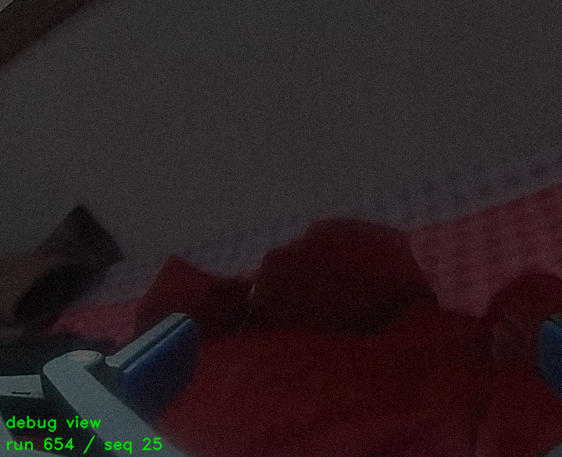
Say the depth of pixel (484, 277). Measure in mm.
385
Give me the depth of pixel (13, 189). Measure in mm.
791
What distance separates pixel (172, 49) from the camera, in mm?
561
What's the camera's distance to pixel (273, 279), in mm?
344
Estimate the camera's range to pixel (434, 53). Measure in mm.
446
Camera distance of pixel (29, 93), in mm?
691
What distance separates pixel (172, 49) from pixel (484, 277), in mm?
376
